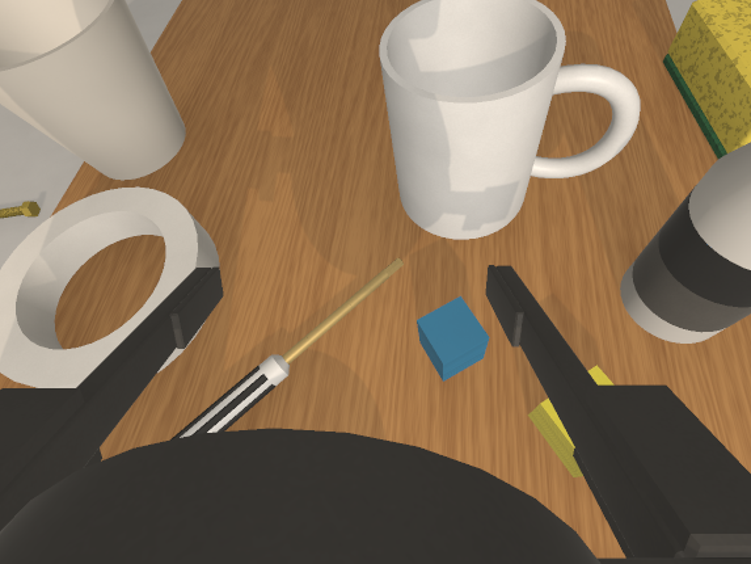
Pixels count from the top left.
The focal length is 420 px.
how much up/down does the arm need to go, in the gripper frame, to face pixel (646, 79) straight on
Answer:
Up by 2.8 in
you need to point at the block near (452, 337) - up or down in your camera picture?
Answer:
Down
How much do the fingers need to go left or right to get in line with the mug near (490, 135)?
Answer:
Right by 2.0 in
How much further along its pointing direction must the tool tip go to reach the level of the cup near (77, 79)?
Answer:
3.0 in
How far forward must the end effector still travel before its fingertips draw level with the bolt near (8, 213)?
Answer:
4.4 in
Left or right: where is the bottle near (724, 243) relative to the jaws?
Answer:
Right
